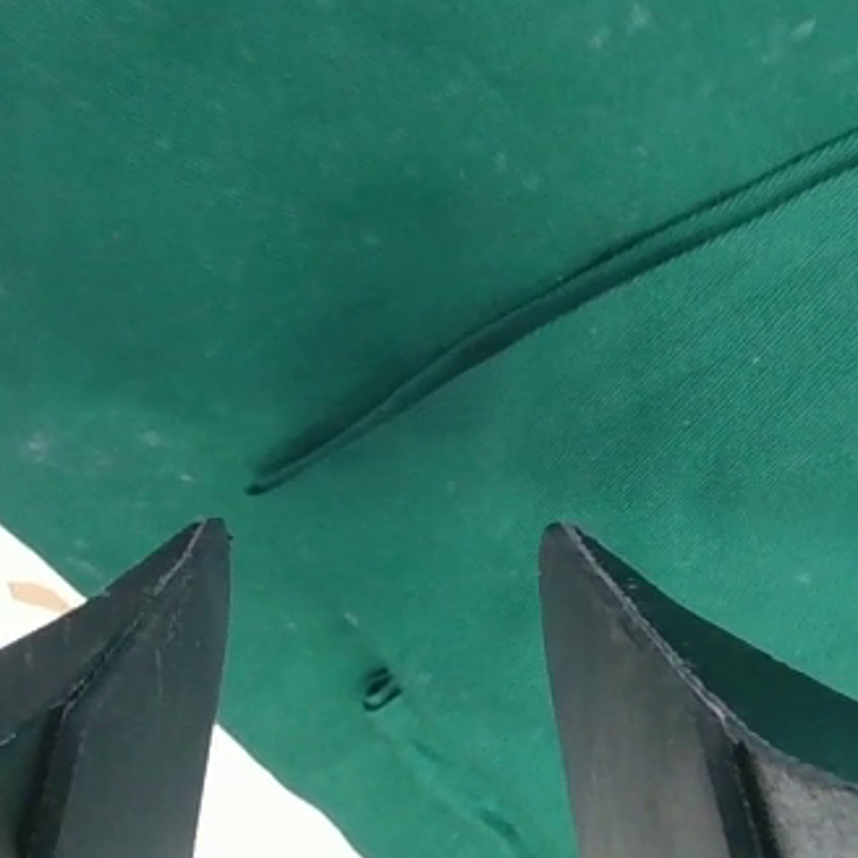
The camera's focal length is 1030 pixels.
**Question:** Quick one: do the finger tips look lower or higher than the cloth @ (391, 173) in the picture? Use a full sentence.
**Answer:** In the picture, the finger tips appear lower than the cloth @ (391, 173).

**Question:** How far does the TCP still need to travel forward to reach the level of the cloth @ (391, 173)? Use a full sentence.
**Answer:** The along-axis distance from the fingertips to the cloth works out to 1.8 in.

